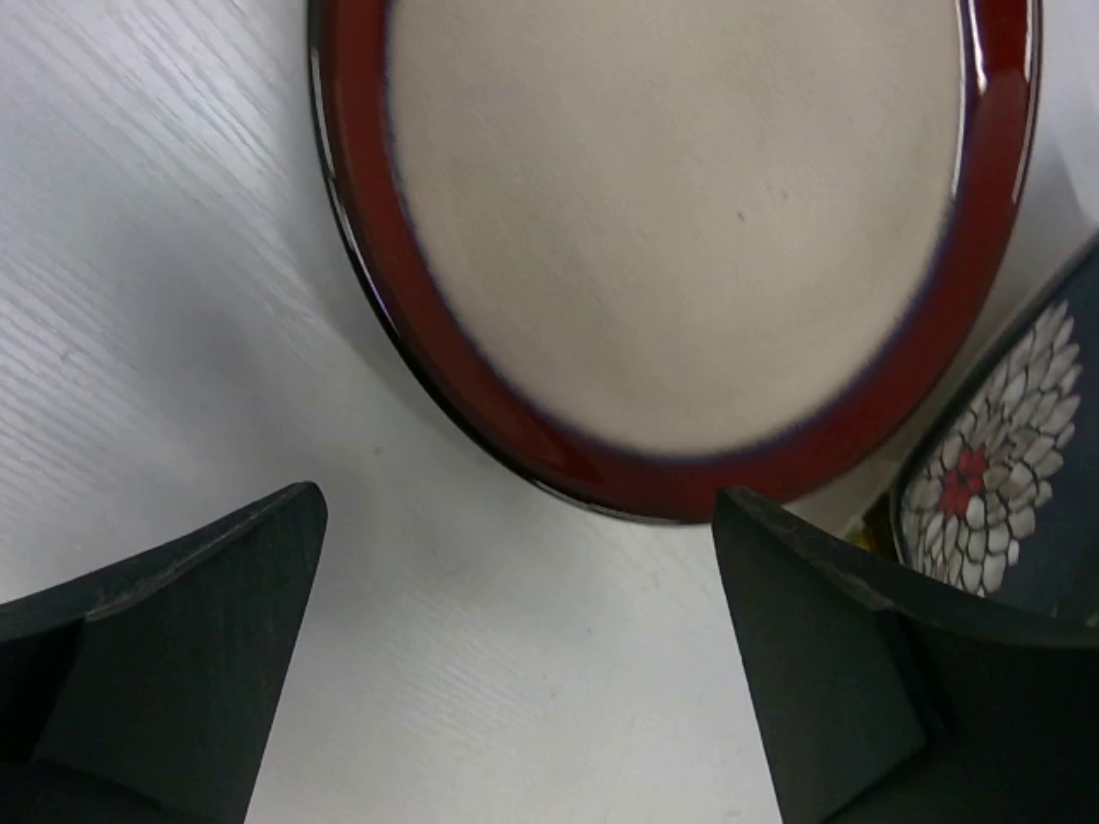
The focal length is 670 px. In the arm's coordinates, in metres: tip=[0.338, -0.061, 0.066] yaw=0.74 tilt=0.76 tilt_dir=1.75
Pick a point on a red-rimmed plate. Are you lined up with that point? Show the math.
Red-rimmed plate: at (624, 476)
Where the gripper would land if lowered vertically: (447, 442)
Gap right in the picture ≈ 0.033 m
Gap up in the picture ≈ -0.002 m
Picture right, in the arm's axes = (cos(yaw), sin(yaw)) = (cos(0.74), sin(0.74)) = (0.738, 0.674)
Picture up, in the arm's axes = (-sin(yaw), cos(yaw)) = (-0.674, 0.738)
Move = gap right × picture right + gap up × picture up = 0.033 × (0.738, 0.674) + (-0.002) × (-0.674, 0.738) = (0.026, 0.021) m
Target = tip + move = (0.338, -0.061) + (0.026, 0.021) = (0.364, -0.040) m
Distance to move = √(0.026² + 0.021²) = 0.033 m
Lined up (within 0.02 m)? 0.033 ≥ 0.02, so no
